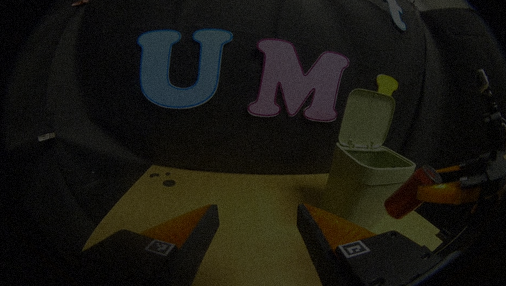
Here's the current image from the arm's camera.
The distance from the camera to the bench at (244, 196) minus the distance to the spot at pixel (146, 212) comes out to seven inches.
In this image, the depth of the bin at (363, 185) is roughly thirteen inches.
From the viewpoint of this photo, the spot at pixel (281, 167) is twenty-nine inches away.
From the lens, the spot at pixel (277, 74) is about twenty-one inches away.
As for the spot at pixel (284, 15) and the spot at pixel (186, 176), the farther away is the spot at pixel (186, 176).
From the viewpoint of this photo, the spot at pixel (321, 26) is eighteen inches away.
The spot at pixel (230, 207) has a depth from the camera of twenty-two inches.
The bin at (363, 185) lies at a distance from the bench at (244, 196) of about seventeen inches.
